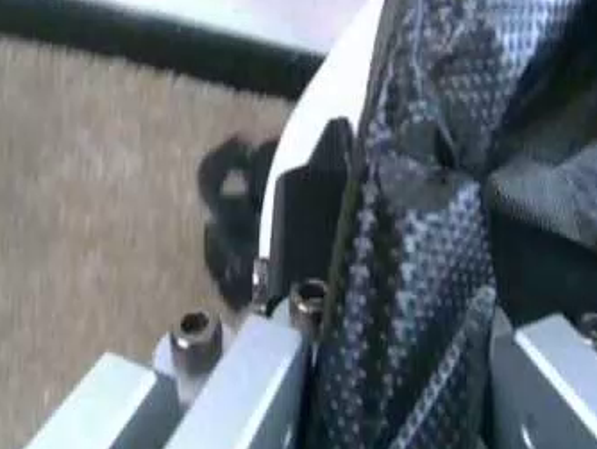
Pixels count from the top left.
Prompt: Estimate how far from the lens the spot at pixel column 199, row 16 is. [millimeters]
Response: 489 millimeters

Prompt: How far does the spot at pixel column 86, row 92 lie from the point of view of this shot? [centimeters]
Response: 50 centimeters

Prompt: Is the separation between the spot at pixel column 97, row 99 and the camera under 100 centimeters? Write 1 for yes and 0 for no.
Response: 1

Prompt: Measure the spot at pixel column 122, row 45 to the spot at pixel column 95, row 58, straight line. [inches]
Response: 1 inch

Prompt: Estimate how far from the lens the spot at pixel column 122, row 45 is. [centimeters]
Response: 51 centimeters

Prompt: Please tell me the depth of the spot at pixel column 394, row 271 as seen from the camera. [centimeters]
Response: 8 centimeters

